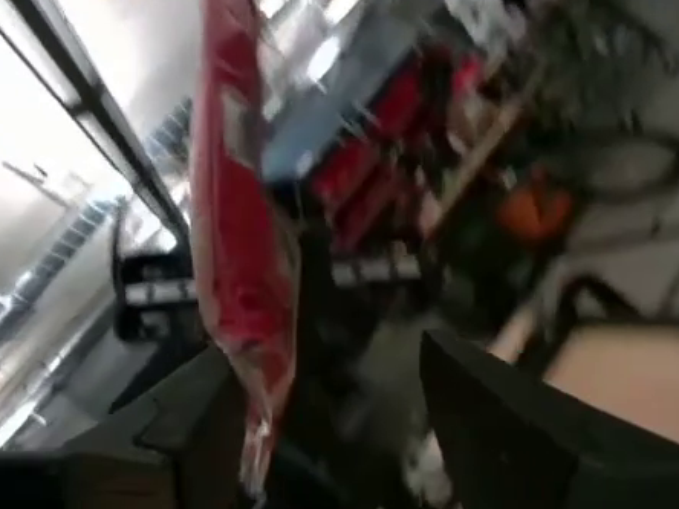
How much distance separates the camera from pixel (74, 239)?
About 385.6 cm from the camera.
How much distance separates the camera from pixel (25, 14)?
About 145.4 cm from the camera.
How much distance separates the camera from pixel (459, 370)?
About 8.9 cm from the camera.
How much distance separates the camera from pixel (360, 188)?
About 457.2 cm from the camera.
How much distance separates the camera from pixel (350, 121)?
About 466.4 cm from the camera.
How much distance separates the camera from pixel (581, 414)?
About 7.0 cm from the camera.
